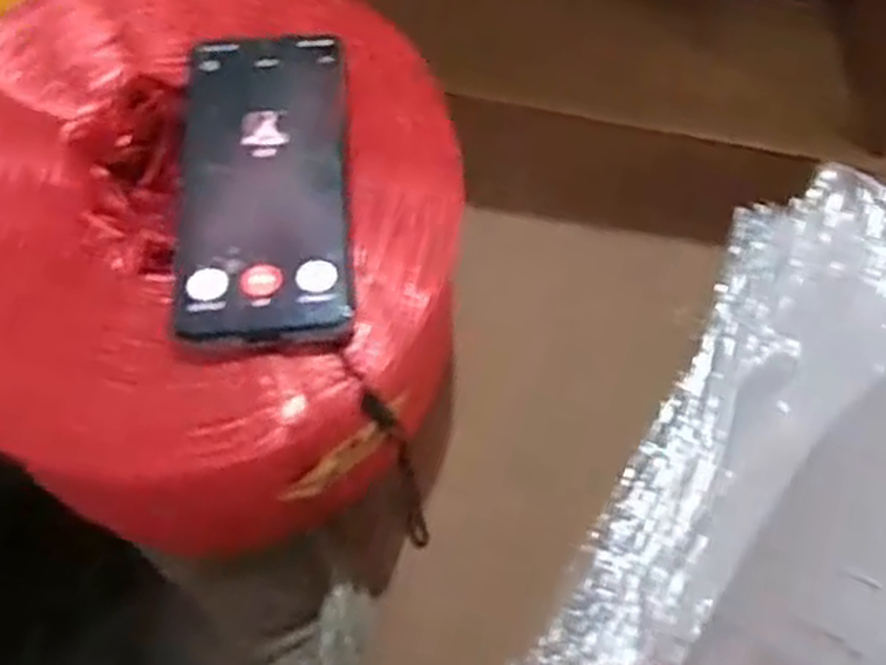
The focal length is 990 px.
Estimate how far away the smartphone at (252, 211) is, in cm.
45.8
